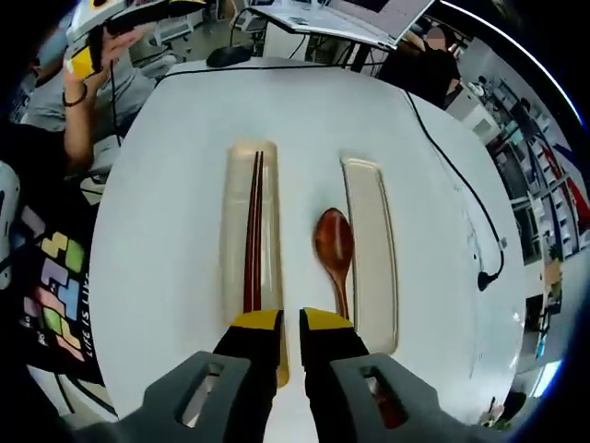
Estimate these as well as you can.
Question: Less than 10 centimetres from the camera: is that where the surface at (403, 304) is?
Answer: No

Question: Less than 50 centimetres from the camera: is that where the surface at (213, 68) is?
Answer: Yes

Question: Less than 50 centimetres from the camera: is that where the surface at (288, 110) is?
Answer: Yes

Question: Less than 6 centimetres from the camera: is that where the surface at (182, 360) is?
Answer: No

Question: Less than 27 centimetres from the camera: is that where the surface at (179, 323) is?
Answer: Yes

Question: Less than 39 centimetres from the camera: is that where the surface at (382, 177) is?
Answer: Yes

